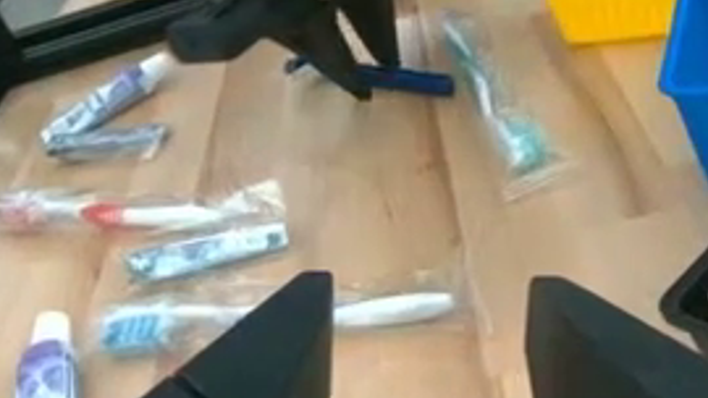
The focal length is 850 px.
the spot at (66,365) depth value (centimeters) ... 36.5
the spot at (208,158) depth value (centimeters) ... 49.3
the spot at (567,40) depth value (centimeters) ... 46.3
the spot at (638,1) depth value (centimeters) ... 43.3
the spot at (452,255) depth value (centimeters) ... 36.6
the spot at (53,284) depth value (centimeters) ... 44.3
